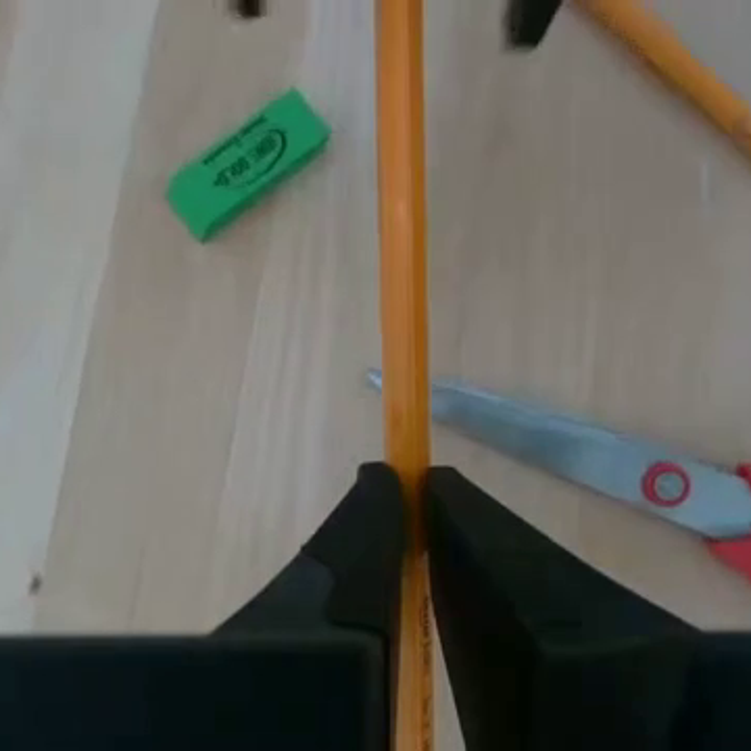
The maximum extent of the green eraser is roughly five centimetres.
Measured from the camera, the green eraser is nineteen centimetres away.
The orange pencil @ x=656, y=51 has a depth from the camera of nineteen centimetres.
